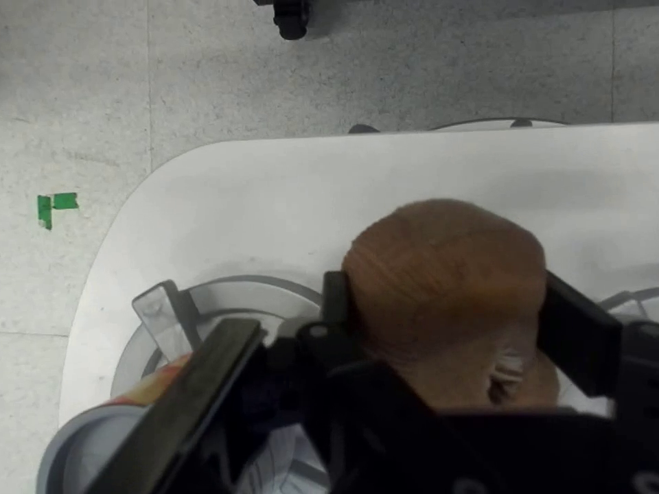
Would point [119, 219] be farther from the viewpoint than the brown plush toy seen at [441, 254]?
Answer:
yep
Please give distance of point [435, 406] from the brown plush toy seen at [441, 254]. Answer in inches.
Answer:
1.8
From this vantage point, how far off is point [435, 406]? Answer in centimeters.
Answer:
14.9
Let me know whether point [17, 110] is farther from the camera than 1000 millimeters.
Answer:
nope
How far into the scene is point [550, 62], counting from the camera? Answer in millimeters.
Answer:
612
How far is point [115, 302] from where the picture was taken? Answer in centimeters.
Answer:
25.2
